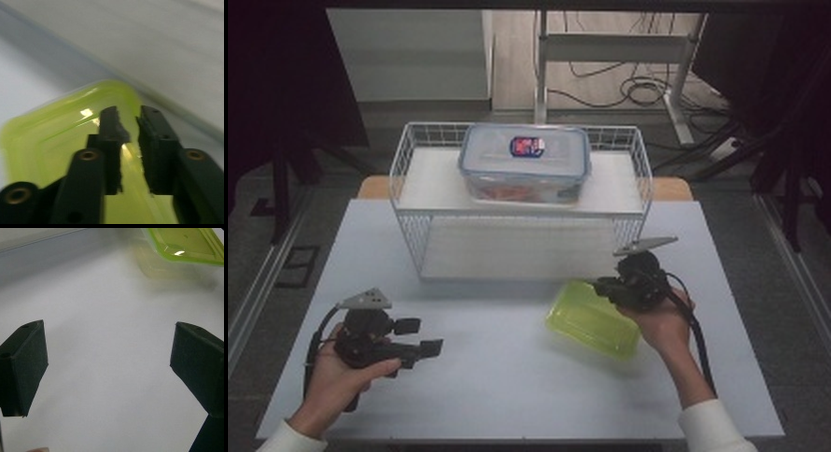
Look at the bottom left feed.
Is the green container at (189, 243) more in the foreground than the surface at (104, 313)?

No.

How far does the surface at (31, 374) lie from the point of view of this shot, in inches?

3.3 in.

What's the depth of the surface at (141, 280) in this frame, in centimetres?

Estimated at 29.4 cm.

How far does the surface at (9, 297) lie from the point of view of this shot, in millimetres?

Depth: 194 mm.

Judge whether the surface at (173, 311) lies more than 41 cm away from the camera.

No.

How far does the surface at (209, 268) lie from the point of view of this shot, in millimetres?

It's about 392 mm away.

